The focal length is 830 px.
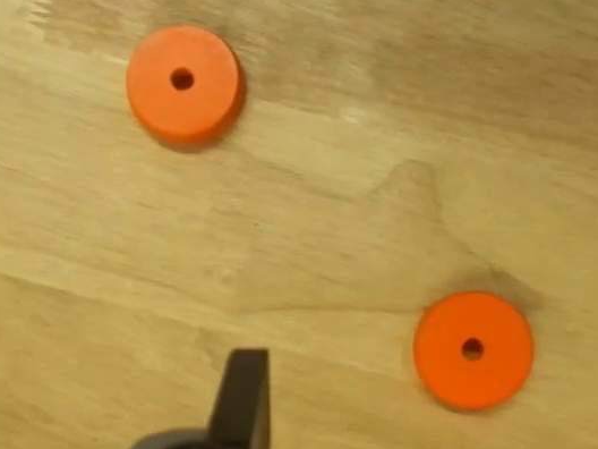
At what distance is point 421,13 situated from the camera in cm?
27.7

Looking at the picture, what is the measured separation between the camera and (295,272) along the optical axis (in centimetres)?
27.0

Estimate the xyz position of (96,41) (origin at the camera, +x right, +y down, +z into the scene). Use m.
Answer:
(-0.066, -0.060, 0.281)

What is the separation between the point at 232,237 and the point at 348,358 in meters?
0.054

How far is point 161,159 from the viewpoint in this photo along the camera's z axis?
0.276 m

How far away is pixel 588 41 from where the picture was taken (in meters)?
0.274

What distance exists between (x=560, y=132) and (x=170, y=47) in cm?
12.8

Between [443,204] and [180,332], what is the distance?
95mm

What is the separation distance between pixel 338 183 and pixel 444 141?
0.037 meters

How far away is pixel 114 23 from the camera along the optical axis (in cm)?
28.1

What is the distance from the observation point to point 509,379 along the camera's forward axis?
0.833ft

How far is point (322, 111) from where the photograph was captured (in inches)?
10.83

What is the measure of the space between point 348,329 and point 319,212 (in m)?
0.039

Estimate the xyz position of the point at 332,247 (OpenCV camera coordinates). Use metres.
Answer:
(0.011, 0.008, 0.270)

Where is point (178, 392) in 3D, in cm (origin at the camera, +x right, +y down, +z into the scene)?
(-3.9, 5.5, 26.8)

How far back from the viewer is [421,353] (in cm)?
25.8

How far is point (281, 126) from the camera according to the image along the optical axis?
27.5 cm

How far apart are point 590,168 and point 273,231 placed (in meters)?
0.105
